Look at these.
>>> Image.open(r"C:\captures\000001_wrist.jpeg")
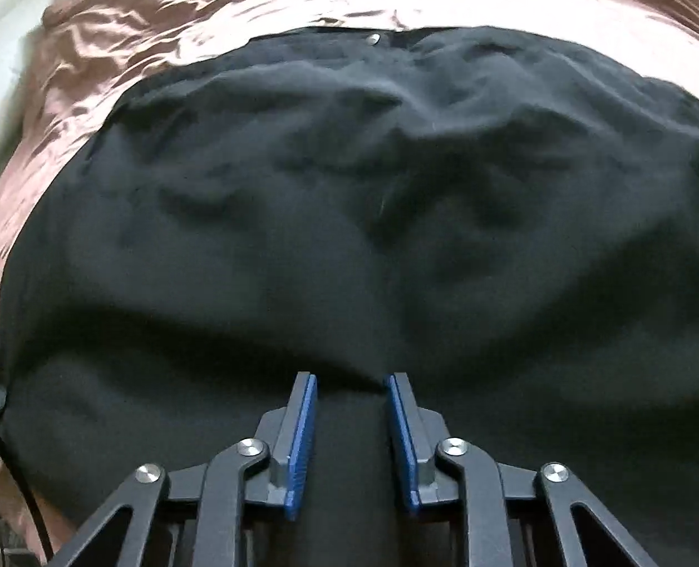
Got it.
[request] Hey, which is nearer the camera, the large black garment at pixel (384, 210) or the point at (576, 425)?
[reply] The point at (576, 425), it seems.
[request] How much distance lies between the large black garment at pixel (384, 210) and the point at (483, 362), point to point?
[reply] Looks like 6.8 cm.
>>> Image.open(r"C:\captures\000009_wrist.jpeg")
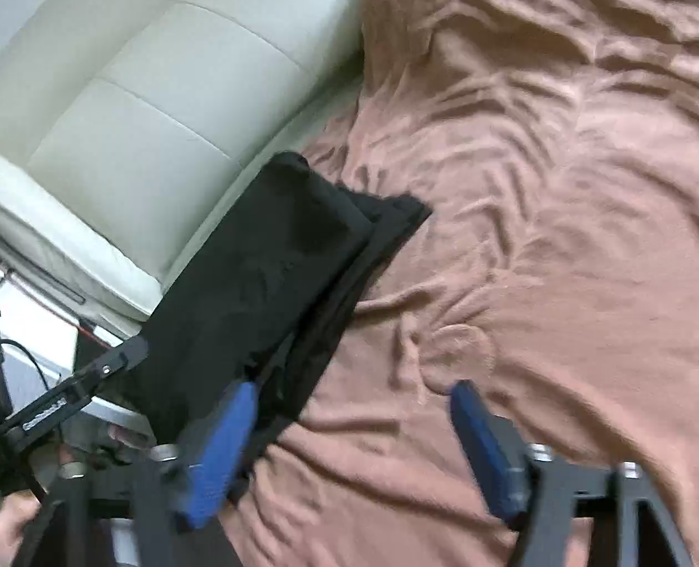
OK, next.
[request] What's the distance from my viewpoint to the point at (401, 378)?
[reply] The depth is 23.1 cm.
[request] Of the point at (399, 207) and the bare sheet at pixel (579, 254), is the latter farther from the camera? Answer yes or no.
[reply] No.
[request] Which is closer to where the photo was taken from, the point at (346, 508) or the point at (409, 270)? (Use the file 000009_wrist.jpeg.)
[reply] I'd say the point at (346, 508).
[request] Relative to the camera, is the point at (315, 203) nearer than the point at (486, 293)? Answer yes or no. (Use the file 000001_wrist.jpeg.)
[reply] No.
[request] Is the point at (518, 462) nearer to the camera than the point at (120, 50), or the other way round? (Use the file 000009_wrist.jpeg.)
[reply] The point at (518, 462), I think.
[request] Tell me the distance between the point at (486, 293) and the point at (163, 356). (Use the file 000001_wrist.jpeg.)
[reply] Best guess: 12.5 cm.
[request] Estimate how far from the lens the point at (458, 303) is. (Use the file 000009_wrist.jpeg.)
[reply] Looks like 24.3 cm.
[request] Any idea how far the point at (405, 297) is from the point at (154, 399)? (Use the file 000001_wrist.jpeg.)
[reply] About 10.5 cm apart.
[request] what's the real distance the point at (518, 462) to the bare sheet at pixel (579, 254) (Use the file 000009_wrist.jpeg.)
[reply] Straight line: 19.4 cm.
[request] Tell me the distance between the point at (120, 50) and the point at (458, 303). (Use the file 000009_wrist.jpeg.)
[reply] 70.0 cm or so.
